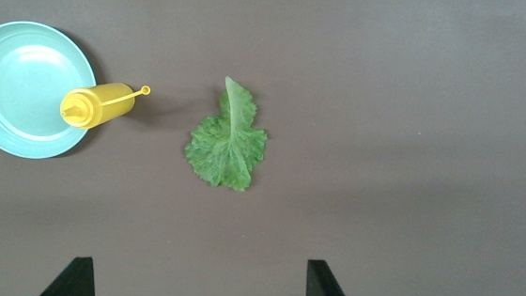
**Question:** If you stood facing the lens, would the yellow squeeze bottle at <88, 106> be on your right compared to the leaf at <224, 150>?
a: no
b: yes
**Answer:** b

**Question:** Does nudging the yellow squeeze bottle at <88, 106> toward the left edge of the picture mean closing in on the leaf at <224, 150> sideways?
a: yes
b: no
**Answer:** b

